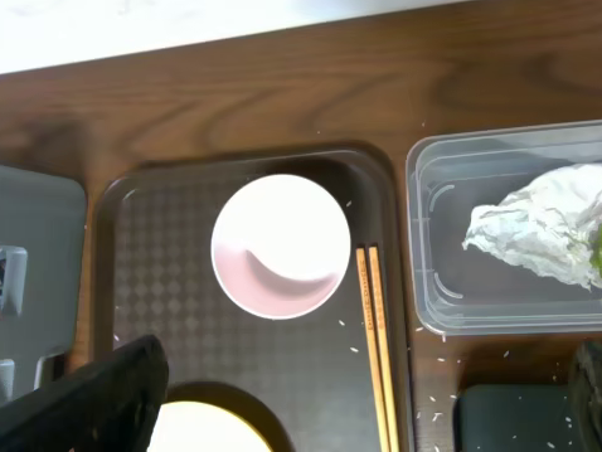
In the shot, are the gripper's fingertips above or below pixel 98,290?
Below.
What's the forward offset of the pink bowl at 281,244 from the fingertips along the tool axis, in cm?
26.5 cm.
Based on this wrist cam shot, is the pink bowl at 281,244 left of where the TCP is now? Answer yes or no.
Yes.
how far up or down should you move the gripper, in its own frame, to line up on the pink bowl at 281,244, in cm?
Down: 10.5 cm.
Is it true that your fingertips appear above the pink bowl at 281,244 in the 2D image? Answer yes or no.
No.
